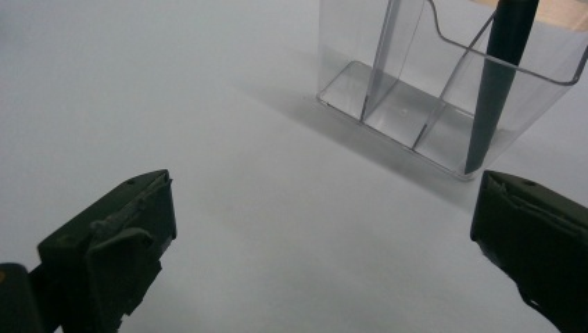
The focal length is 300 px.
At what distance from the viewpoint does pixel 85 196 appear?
0.200 metres

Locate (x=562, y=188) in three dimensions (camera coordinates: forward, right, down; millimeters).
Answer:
(196, 176, 14)

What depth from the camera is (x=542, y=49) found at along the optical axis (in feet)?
0.564

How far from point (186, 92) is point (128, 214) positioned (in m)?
0.200

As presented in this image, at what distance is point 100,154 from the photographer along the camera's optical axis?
0.217 meters

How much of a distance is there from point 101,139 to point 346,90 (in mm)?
183

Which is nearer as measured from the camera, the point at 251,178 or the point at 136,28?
the point at 251,178

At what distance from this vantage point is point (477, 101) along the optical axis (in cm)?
15.0

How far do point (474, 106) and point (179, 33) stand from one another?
0.262 meters

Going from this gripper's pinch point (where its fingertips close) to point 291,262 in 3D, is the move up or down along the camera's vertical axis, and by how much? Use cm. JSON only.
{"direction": "down", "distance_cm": 4.9}

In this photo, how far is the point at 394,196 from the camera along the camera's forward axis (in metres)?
0.194

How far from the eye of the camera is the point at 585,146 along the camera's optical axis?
0.696 ft

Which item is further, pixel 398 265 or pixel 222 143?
pixel 222 143

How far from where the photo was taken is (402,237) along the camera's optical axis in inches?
7.09

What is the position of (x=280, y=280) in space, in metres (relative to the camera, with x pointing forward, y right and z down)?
(0.169, -0.007, 0.065)

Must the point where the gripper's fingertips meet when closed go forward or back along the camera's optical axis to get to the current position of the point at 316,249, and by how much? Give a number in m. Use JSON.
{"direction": "forward", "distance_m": 0.066}

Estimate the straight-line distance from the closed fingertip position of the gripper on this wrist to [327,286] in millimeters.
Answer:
82

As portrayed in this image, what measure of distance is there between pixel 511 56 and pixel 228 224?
0.181 m

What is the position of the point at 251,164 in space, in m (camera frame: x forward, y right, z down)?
(0.209, -0.029, -0.001)

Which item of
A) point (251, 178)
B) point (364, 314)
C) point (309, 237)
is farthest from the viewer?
point (251, 178)

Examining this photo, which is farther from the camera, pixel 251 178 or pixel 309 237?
pixel 251 178

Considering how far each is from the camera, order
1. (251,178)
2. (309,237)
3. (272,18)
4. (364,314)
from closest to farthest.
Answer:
(364,314)
(309,237)
(251,178)
(272,18)

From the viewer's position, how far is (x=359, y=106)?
21.0 centimetres

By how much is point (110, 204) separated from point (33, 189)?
19.0 centimetres

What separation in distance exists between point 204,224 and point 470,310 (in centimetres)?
15.8

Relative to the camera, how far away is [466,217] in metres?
0.186

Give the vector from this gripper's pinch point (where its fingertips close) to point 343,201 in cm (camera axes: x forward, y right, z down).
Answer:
(8.1, 2.3, 1.6)
